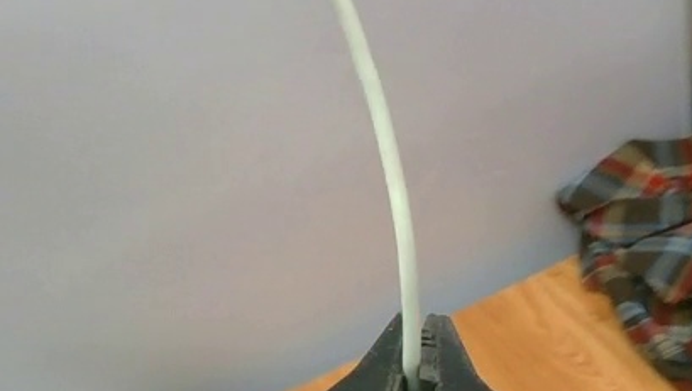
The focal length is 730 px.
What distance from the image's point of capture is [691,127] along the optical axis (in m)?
0.847

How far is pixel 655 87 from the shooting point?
0.811 metres

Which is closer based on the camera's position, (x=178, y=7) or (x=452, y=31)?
(x=178, y=7)

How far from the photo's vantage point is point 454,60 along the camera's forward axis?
0.727m

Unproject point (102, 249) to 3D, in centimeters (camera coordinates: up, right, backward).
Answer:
(-5.0, -21.6, -69.4)

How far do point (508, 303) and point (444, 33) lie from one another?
290 millimetres

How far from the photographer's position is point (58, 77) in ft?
2.076

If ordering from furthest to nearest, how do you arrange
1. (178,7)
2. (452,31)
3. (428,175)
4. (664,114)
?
(664,114) > (428,175) > (452,31) > (178,7)

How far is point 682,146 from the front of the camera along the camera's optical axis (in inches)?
31.96

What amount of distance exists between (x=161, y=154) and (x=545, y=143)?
1.314 feet

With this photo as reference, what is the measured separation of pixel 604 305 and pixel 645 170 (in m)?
0.175

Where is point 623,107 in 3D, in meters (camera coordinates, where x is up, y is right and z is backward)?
(0.102, 0.320, -0.807)

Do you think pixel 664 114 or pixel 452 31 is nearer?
pixel 452 31

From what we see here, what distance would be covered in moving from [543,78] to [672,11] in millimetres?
174

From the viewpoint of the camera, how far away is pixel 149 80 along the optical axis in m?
0.654

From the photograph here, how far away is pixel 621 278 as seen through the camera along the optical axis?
0.692 meters

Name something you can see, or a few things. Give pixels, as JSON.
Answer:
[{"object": "white cable", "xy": [391, 175]}]

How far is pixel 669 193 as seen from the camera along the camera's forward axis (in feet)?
2.408
